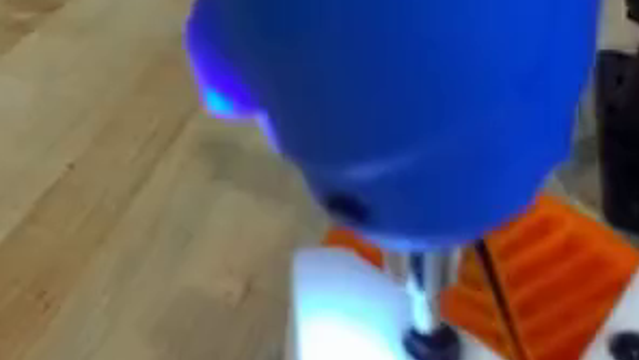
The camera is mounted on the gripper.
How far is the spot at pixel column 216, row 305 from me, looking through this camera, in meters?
Depth: 0.361 meters.
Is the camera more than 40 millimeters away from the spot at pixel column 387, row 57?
yep
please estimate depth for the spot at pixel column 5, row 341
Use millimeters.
Maybe 327 millimeters.
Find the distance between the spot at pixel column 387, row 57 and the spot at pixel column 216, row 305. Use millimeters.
Straight line: 305 millimeters.
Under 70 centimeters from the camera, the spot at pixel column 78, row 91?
yep
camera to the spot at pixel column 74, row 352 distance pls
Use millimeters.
329 millimeters or so.
